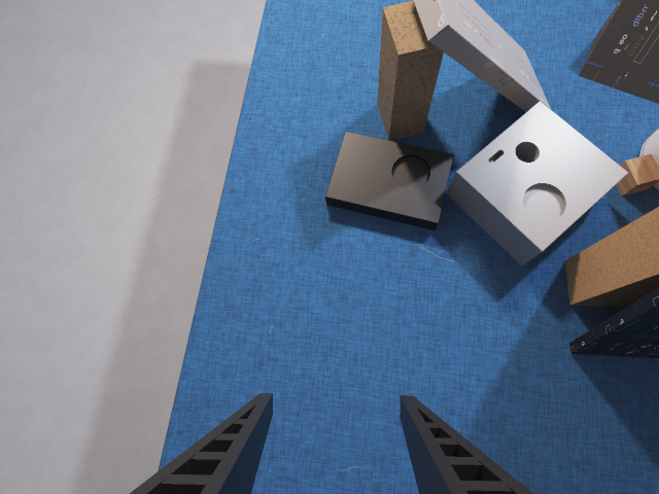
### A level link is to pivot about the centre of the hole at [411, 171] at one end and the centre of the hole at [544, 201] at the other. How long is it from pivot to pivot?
117 mm

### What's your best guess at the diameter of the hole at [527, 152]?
21 mm

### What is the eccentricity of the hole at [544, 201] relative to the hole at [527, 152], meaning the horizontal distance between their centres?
49 mm

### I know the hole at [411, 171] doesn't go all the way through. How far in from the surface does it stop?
5 mm

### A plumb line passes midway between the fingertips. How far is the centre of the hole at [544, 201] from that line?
225 mm

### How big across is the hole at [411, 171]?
37 mm

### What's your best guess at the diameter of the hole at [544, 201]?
35 mm

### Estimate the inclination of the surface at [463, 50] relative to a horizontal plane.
90 deg

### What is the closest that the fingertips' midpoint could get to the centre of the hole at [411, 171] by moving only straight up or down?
206 mm

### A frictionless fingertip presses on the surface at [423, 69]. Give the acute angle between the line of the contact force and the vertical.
90 deg

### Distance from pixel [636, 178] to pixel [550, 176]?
89 mm

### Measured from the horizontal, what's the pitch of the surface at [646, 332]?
79 deg

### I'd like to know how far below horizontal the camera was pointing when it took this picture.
73 deg

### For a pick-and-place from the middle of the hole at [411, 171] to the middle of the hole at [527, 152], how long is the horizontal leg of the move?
99 mm

